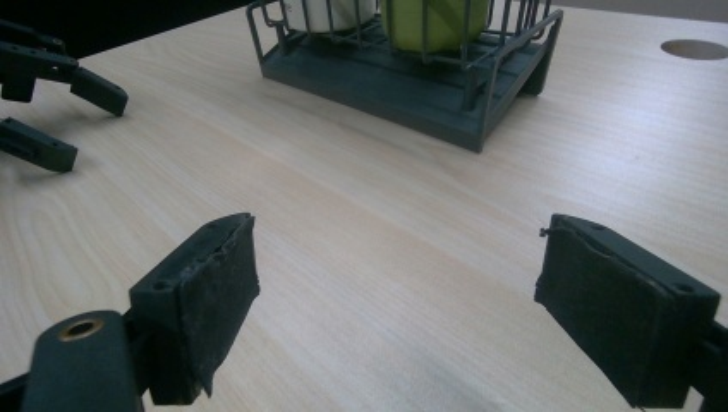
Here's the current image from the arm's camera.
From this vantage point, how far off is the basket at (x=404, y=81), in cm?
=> Close to 27.3 centimeters.
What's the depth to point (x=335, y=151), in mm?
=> It's roughly 251 millimeters from the lens.
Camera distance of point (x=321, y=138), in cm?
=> Around 26.5 centimeters.
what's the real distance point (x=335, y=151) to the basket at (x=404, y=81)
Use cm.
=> Straight line: 7.7 centimeters.
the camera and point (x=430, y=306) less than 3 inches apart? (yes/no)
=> no
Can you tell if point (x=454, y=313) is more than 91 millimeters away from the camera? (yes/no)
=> yes
